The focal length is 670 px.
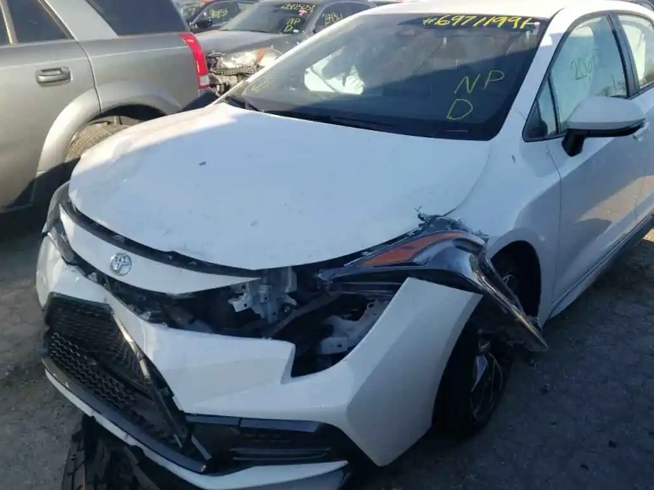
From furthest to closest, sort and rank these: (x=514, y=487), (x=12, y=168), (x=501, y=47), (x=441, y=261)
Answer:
(x=12, y=168) > (x=501, y=47) > (x=514, y=487) > (x=441, y=261)

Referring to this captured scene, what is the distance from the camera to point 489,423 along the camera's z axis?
283 cm

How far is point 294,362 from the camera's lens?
203 cm

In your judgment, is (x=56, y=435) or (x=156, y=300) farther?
(x=56, y=435)

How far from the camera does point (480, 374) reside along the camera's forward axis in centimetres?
258

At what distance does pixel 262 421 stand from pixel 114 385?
1.90ft

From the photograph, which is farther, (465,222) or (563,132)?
(563,132)

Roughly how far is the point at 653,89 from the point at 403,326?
274 cm

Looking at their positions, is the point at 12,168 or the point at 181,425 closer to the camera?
the point at 181,425

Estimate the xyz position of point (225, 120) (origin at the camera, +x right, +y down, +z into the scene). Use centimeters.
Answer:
(-47, -58, 312)

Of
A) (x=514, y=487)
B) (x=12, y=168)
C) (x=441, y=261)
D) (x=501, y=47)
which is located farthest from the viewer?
(x=12, y=168)

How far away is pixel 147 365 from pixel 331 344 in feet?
1.84

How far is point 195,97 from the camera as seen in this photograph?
16.2ft

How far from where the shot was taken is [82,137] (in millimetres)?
4317

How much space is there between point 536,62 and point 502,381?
140cm

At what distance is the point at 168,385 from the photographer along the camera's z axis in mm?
2041

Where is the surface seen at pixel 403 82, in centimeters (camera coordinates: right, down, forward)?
(36, -76, 313)

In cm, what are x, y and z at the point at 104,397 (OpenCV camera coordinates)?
(-74, 51, 229)

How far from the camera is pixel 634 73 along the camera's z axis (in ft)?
12.2

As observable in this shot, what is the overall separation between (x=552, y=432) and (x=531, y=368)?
473mm

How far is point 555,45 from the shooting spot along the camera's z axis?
10.0ft

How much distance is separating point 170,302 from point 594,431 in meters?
1.86

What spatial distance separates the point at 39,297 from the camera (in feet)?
8.50
